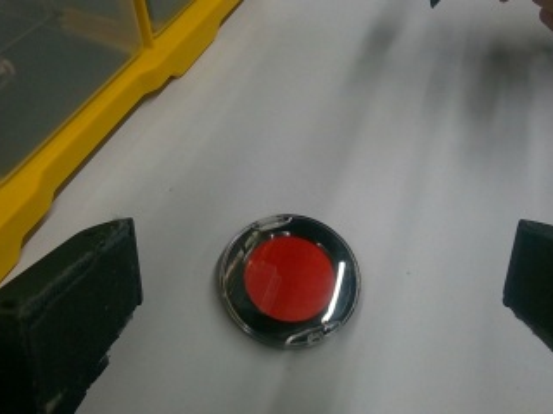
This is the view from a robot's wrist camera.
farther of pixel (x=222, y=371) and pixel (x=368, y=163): Pixel (x=368, y=163).
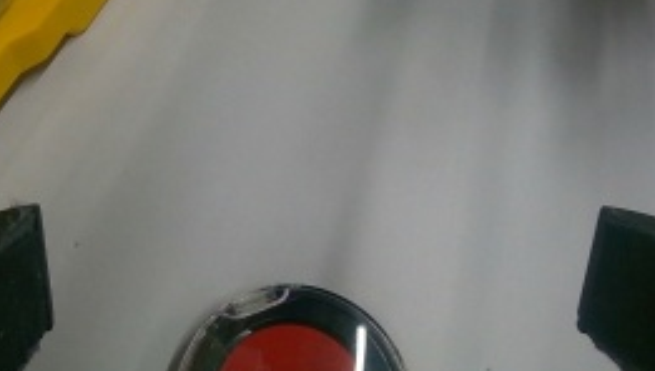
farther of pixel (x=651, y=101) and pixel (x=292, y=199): Pixel (x=651, y=101).
